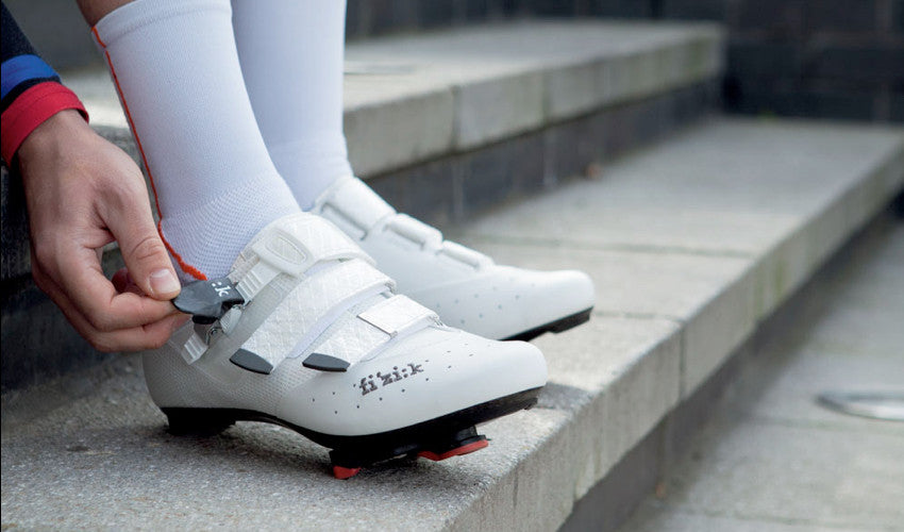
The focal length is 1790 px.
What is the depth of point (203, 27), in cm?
124.2
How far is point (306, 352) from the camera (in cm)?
123.1
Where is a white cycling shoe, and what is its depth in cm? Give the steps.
Location: (332, 354)
Edges: (185, 326), (536, 396)
Apparent size = √((536 - 185)² + (396 - 326)²) = 358 px
Physical size ≈ 24.7 cm
Distance from the camera = focal length · physical size / apparent size = 1790 · 24.7 / 358 = 123.5 cm
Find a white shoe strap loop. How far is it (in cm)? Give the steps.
Location: (314, 309)
Edges: (252, 351), (374, 268)
Apparent size = √((374 - 252)² + (351 - 268)²) = 148 px
Physical size ≈ 10.2 cm
Distance from the camera = focal length · physical size / apparent size = 1790 · 10.2 / 148 = 123.4 cm
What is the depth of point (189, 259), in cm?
126.3
